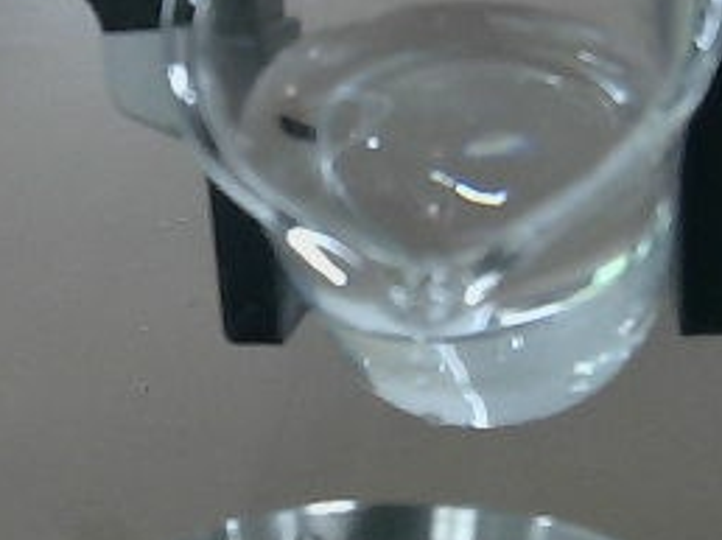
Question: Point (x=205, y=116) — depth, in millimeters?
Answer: 129mm.

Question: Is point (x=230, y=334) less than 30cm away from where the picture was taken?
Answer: Yep.

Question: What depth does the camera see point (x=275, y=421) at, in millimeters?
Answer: 454mm.

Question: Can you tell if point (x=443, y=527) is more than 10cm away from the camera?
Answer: Yep.

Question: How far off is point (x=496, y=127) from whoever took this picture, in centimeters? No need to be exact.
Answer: 12cm.

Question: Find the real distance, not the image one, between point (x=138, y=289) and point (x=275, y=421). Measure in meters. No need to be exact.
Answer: 0.12m.

